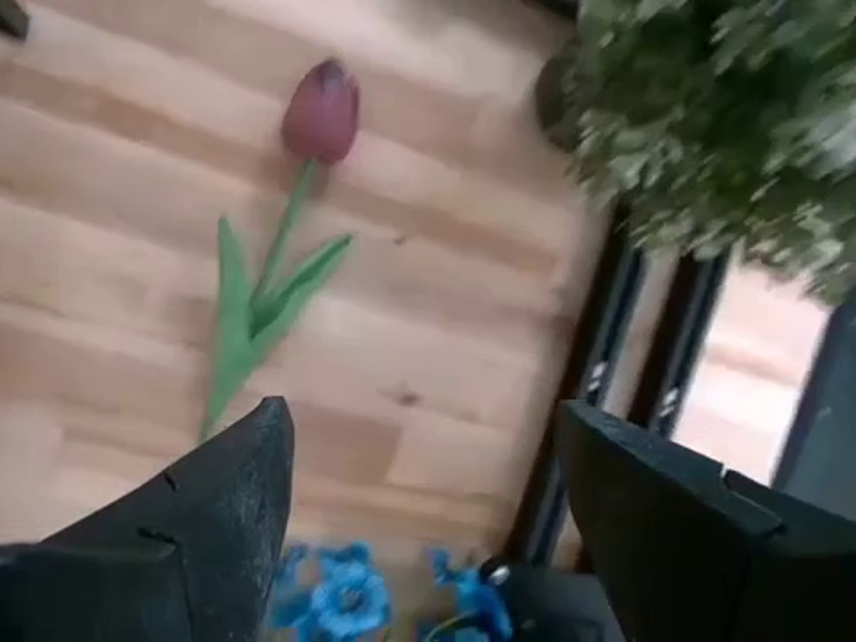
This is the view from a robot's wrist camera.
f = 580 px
(1) Tell me how to nudge the arm so it's aiming right at the dark maroon tulip seen at (323,113). Give it in millimeters. Use signs: + is right and up.
Solution: -38, 52
(2) Distance from the jaw tips to the dark maroon tulip seen at (323,113) along the approach axis (millimeters)?
Solution: 192
